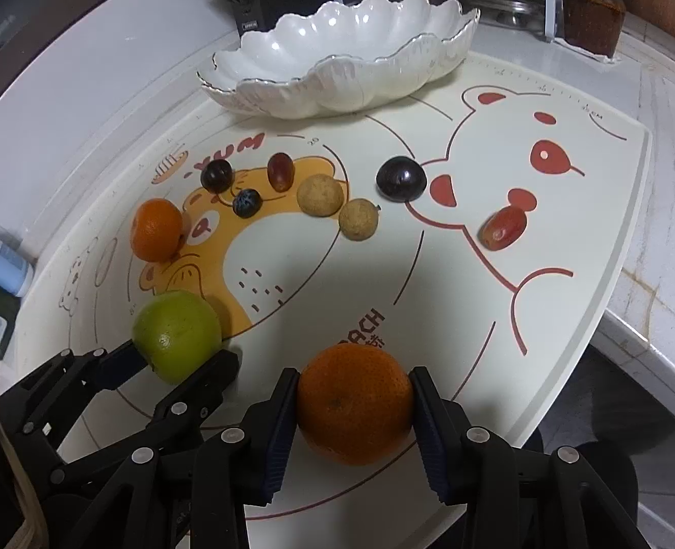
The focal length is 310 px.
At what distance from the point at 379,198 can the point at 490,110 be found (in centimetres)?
14.1

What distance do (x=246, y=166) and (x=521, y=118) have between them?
23.6 centimetres

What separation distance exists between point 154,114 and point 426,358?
531 millimetres

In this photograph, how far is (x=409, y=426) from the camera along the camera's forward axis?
9.9cm

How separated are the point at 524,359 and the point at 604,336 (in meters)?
0.07

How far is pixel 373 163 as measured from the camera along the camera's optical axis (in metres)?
0.21

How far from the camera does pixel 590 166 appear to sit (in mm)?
166

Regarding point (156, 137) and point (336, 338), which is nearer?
point (336, 338)

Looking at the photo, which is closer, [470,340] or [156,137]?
[470,340]

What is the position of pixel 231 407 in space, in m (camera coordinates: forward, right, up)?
(0.148, -0.057, -0.069)

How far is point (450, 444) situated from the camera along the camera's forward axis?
0.226 ft

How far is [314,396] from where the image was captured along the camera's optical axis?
3.94 inches

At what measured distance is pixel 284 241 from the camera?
0.19m

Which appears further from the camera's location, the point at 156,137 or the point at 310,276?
the point at 156,137

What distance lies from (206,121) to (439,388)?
1.247 ft

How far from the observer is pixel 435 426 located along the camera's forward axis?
0.255 ft

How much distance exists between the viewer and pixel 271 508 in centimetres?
11.6

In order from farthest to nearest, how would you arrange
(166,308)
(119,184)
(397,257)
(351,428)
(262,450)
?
(119,184)
(397,257)
(166,308)
(351,428)
(262,450)

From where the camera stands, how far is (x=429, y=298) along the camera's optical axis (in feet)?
0.49

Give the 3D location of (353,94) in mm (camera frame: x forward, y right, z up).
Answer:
(203, 10, 132)

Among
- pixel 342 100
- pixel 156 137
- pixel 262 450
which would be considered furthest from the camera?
pixel 156 137

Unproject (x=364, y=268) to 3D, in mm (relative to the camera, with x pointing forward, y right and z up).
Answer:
(169, 14, 3)

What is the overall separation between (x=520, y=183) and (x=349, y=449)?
181 mm
